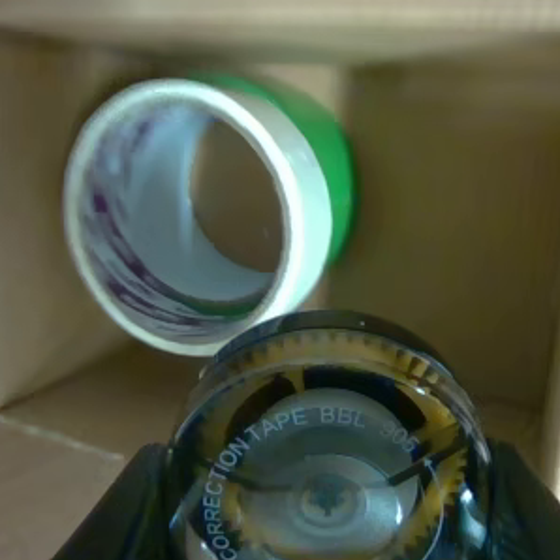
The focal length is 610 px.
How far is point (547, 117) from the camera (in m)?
0.223
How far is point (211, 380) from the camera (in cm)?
8.2
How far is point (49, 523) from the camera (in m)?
0.359
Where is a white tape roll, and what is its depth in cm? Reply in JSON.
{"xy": [173, 290], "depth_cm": 23.0}
